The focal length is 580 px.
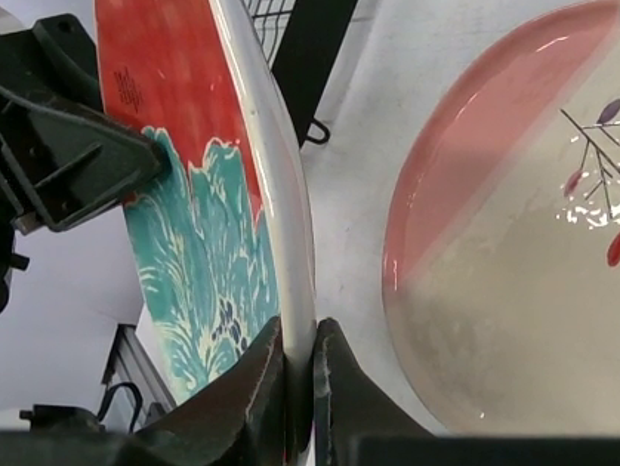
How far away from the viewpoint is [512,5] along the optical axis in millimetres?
347

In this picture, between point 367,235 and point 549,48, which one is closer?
point 549,48

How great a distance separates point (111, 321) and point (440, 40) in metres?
0.66

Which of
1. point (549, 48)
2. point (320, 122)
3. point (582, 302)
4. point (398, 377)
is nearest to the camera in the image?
point (582, 302)

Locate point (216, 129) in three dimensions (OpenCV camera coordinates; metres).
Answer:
(-0.032, -0.035, 0.203)

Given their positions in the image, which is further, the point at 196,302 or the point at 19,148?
the point at 19,148

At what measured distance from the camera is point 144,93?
0.24 meters

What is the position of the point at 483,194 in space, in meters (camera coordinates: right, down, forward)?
(0.090, -0.020, 0.300)

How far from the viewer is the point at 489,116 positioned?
30.9 centimetres

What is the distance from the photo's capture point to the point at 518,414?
24.9 cm

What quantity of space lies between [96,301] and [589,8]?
0.76 m

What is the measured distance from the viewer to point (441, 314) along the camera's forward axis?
0.998 ft

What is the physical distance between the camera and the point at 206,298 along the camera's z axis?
0.24 metres

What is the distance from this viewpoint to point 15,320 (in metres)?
0.80

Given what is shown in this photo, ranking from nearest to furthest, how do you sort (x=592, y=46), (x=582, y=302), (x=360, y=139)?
1. (x=582, y=302)
2. (x=592, y=46)
3. (x=360, y=139)

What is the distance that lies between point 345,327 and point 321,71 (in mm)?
199

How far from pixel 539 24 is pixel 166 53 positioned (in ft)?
0.60

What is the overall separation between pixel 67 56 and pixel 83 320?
2.036 feet

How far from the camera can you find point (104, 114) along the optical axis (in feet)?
0.87

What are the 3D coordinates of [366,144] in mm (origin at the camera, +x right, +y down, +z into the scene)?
(43, -67, 444)

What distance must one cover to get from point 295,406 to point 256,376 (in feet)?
0.09

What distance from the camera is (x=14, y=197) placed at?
29.6 centimetres

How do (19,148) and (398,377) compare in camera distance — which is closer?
(19,148)
